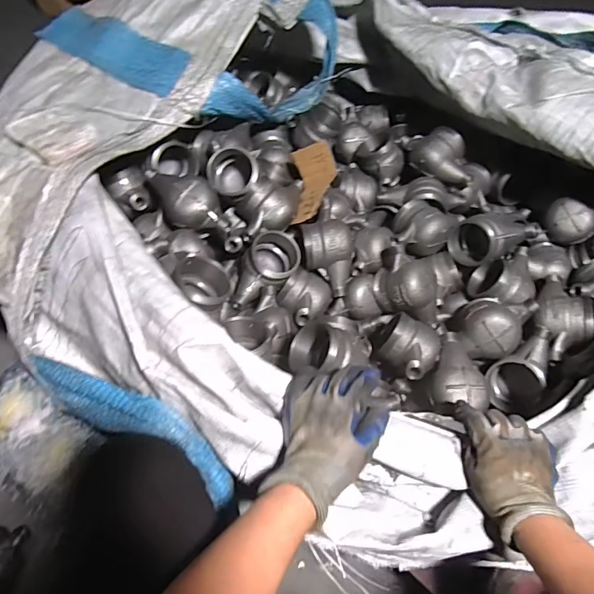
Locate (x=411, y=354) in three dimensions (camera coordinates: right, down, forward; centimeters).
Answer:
(16.7, 8.3, 63.8)

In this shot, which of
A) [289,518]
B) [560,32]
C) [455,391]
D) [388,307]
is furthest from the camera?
[560,32]

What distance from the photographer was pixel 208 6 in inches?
28.23

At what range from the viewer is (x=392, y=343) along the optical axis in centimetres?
64.8

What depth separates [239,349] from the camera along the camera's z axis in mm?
475

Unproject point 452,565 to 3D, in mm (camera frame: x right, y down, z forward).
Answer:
(206, 355, 581)

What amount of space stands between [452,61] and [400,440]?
66.7 cm

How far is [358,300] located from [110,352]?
0.388m

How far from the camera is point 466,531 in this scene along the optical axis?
47.3cm

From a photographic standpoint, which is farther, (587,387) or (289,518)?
(587,387)

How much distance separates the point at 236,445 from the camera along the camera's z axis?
1.533 feet

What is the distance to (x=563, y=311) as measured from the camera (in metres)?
0.661

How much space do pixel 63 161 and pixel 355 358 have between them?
1.498 ft

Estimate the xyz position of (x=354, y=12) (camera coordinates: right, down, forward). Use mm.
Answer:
(130, -650, 1000)

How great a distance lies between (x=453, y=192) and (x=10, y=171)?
72.4 cm

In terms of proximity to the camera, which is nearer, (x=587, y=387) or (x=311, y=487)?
(x=311, y=487)

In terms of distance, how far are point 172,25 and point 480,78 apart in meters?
0.527

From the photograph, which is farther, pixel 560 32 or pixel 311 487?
pixel 560 32

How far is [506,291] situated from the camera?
2.275ft

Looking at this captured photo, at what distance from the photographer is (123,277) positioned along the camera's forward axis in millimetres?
502

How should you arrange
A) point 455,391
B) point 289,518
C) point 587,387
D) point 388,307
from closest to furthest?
1. point 289,518
2. point 587,387
3. point 455,391
4. point 388,307

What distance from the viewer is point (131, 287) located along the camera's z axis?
1.643 ft

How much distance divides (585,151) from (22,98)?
0.841 metres
